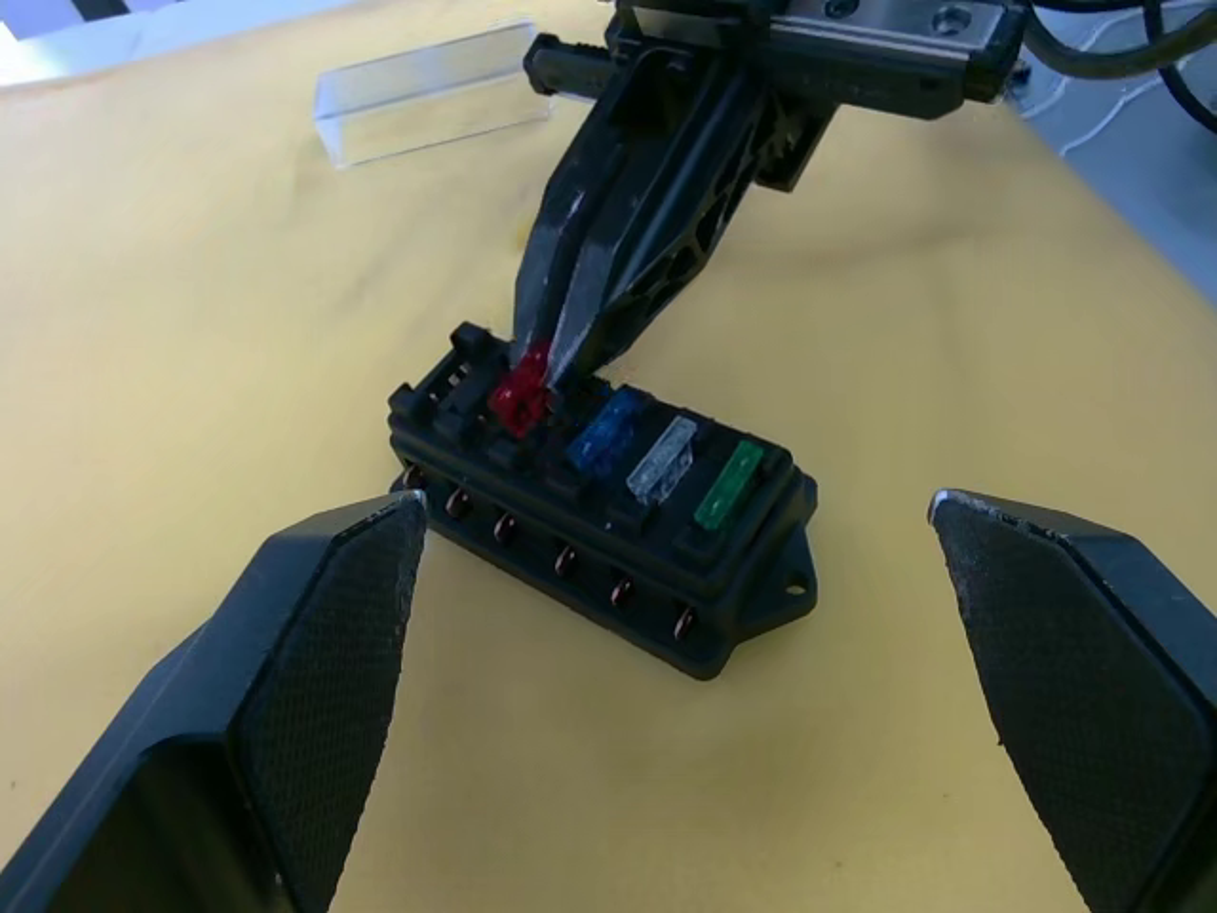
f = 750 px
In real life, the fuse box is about 9.5 centimetres long.
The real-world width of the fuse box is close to 4.7 centimetres.
